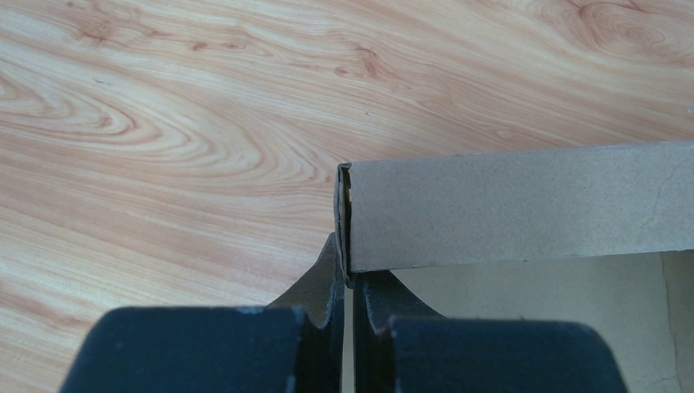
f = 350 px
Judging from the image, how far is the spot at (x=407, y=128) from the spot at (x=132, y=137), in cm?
18 centimetres or so.

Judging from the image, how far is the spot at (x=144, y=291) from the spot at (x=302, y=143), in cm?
13 centimetres or so.

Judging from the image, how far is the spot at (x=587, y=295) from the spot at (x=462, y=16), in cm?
20 centimetres or so.

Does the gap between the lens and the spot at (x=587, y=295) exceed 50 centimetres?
Nope.

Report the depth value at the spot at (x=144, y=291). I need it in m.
Estimated at 0.21 metres.

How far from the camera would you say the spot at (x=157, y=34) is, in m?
The depth is 0.23 metres.

